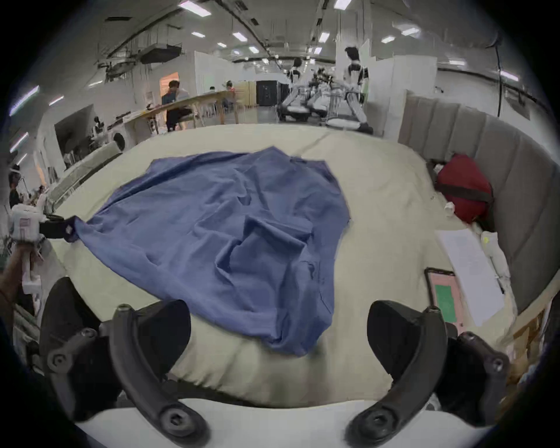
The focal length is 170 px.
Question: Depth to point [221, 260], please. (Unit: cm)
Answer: 20.2 cm

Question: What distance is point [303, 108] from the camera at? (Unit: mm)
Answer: 3033 mm

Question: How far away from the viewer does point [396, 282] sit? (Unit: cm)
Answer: 17.6 cm

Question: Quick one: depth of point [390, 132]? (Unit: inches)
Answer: 86.1 in

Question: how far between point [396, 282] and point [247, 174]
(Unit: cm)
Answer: 33.8 cm

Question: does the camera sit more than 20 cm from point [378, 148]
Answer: yes

